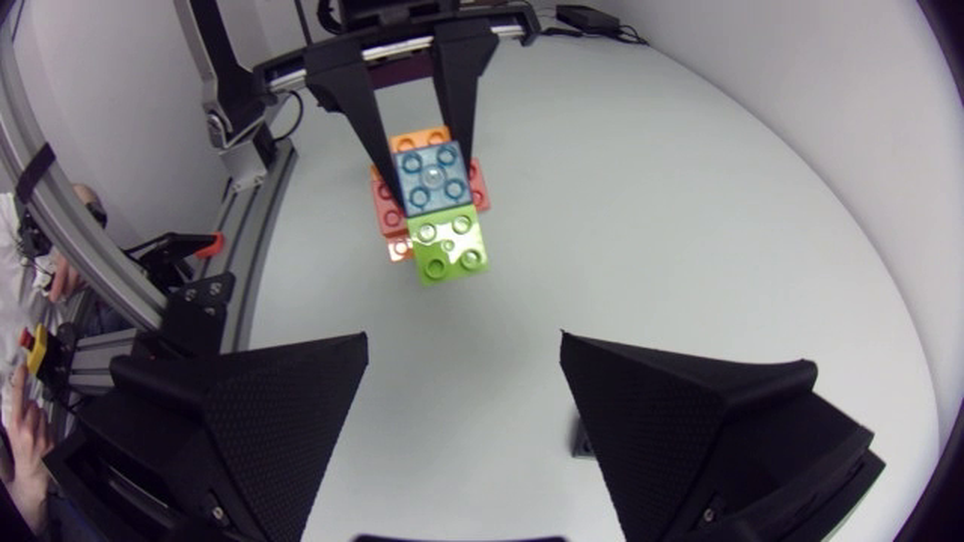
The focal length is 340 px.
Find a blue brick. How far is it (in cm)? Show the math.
Pixel: (430, 166)
Edge pixels: (401, 185), (466, 171)
Size in pixels = √((466 − 401)² + (185 − 171)²) = 66 px
Physical size ≈ 3.0 cm
Depth = focal length × physical size / size in pixels = 340 × 3.0 / 66 = 15.5 cm
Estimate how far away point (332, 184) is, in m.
0.423
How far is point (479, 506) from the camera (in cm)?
18.1
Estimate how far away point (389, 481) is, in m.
0.196
